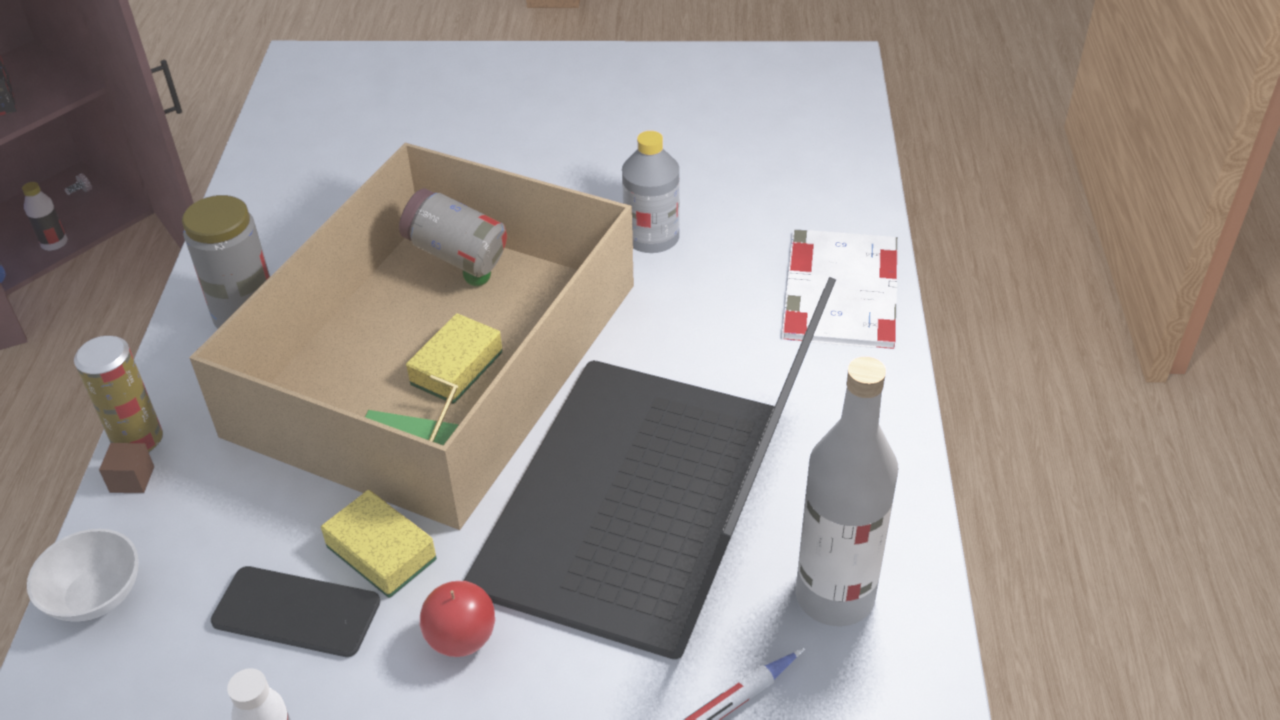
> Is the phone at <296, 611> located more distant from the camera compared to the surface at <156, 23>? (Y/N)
N
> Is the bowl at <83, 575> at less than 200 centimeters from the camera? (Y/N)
Y
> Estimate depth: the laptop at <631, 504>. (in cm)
133 centimeters, roughly.
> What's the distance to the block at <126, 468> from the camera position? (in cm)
I'd estimate 135 centimeters.
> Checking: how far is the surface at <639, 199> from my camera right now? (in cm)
That's 157 centimeters.
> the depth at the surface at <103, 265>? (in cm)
The surface at <103, 265> sits about 266 centimeters away.
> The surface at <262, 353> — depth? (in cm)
Its depth is about 145 centimeters.
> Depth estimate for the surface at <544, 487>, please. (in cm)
Depth: 135 centimeters.
